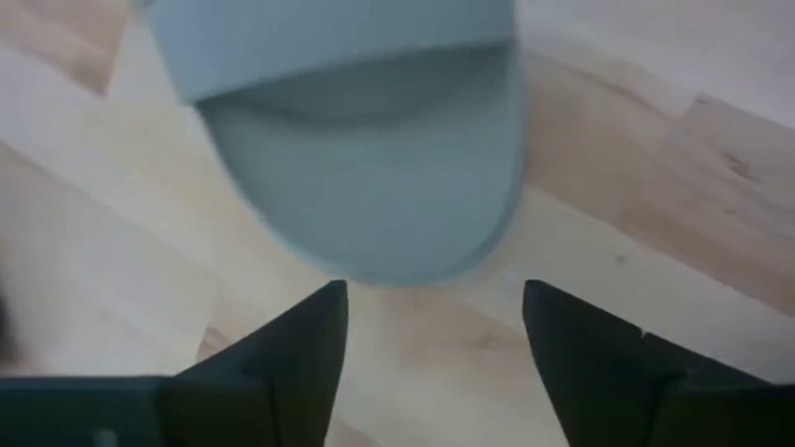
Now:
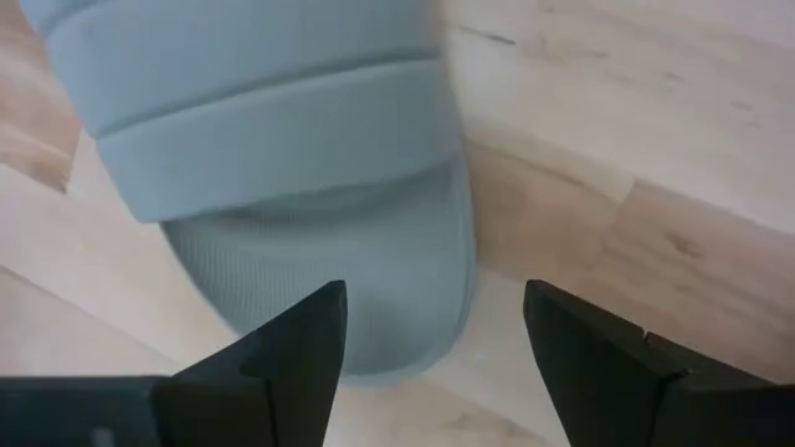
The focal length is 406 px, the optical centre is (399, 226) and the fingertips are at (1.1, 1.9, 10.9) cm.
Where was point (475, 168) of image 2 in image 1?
[528, 77]
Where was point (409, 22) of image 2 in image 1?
out of view
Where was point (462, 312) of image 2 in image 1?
[498, 227]
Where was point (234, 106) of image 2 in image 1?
out of view
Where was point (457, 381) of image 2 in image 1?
[483, 299]
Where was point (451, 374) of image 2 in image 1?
[477, 290]
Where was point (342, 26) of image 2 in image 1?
out of view
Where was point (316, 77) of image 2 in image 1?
out of view
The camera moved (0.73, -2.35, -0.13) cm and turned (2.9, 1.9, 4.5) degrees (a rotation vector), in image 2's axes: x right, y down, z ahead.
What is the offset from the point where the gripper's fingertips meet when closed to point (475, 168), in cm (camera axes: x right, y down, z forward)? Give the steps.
Match in image 1: (528, 77)
Lens distortion: small
Without the rotation = (528, 77) rotated by (-2.9, -1.9, -4.5) degrees = (500, 92)
Parallax in y = 92 - 168 = -76 px
Pixels from centre = 92 - 226 = -134 px
Depth = (focal length × move down - pixels from centre × move ahead) / parallax = (406 × (-2.35) - (-134) × (-0.13)) / (-76) = (-954.1 - 17.42) / (-76) = -971.52 / (-76) = 12.8 cm
Right of the camera = (x - centre x) × depth / focal length = (475 - 399) × 12.8 / 406 = 2.4 cm
Down from the camera = (y - centre y) × depth / focal length = (168 - 226) × 12.8 / 406 = -1.8 cm
Offset = (right, down, depth) - fingertips = (2.4, -1.8, 12.8) - (1.1, 1.9, 10.9) = (1.3, -3.7, 1.9) cm
Between the fingers? no
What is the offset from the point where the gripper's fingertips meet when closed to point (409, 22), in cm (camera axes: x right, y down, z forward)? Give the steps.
Match in image 1: out of view, so can't triangulate
Depth ≈ 11.9 cm
Right of the camera = (x - centre x) × depth / focal length = (409 - 399) × 11.9 / 406 = 0.3 cm
Down from the camera = (y - centre y) × depth / focal length = (22 - 226) × 11.9 / 406 = -6.0 cm
Offset = (right, down, depth) - fingertips = (0.3, -6.0, 11.9) - (1.1, 1.9, 10.9) = (-0.8, -7.9, 1.0) cm
Between the fingers? no
